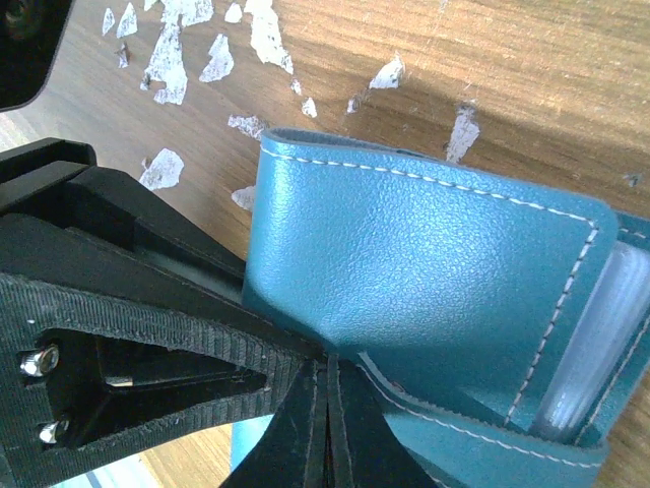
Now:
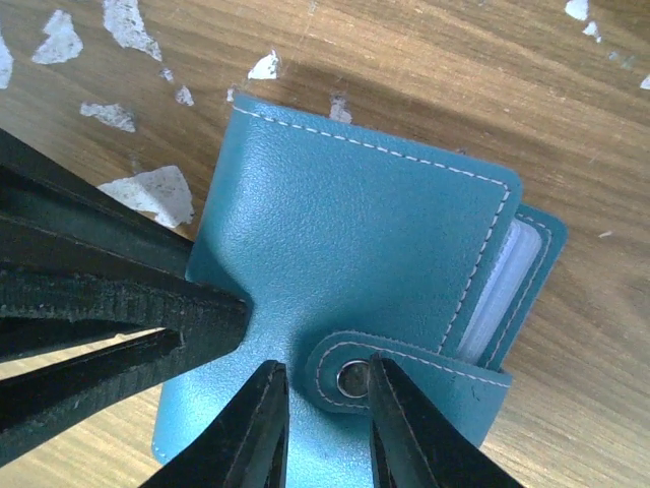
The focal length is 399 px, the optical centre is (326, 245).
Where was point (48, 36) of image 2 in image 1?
[211, 57]
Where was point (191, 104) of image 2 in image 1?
[314, 115]
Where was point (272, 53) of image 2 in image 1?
[396, 59]
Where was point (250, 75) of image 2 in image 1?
[371, 85]
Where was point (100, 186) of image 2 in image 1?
[235, 192]
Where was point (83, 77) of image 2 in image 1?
[232, 92]
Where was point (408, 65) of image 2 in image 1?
[562, 63]
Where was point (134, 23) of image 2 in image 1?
[273, 39]
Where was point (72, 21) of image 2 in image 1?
[228, 43]
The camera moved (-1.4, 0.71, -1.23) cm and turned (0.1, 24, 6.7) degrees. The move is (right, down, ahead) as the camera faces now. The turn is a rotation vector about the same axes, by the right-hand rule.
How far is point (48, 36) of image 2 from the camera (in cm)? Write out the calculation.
Match in image 1: (211, 57)
Lens distortion: small
Corrected for the turn = (211, 57) rotated by (-0.1, -24, -6.7) degrees = (-40, 37)
Disparity in x = -40 − 48 = -88 px
Pixels from centre = -40 − 326 = -366 px
Depth = (focal length × move right − pixels from centre × move ahead) / disparity = (399 × (-1.4) − (-366) × (-1.23)) / (-88) = (-558.6 − 450.18) / (-88) = -1008.78 / (-88) = 11.5 cm
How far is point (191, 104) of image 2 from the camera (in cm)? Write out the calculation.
Match in image 1: (314, 115)
Lens distortion: small
Corrected for the turn = (314, 115) rotated by (-0.1, -24, -6.7) degrees = (116, 114)
Disparity in x = 116 − 191 = -75 px
Pixels from centre = 116 − 326 = -210 px
Depth = (focal length × move right − pixels from centre × move ahead) / disparity = (399 × (-1.4) − (-210) × (-1.23)) / (-75) = (-558.6 − 258.3) / (-75) = -816.9 / (-75) = 10.9 cm
